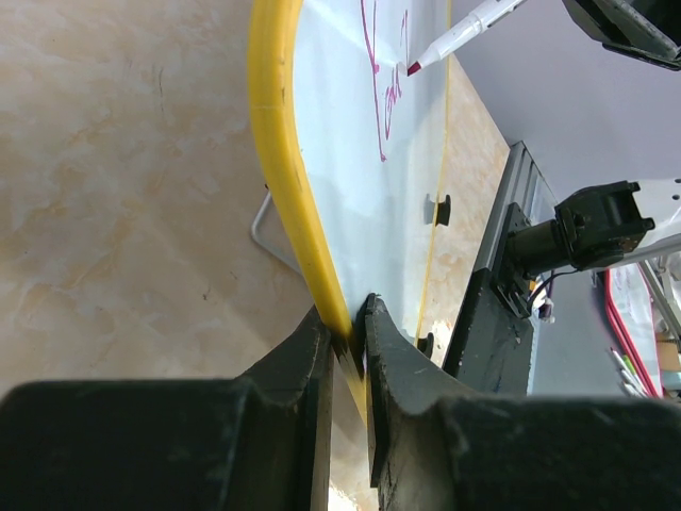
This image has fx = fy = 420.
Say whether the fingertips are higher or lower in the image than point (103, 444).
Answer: Higher.
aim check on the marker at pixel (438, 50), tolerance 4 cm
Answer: No.
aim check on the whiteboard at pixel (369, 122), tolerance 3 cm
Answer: No.
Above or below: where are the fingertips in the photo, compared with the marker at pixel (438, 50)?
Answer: Below.
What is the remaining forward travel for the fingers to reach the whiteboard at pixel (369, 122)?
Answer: 2.9 cm.
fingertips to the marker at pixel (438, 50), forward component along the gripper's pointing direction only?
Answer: 10.1 cm.
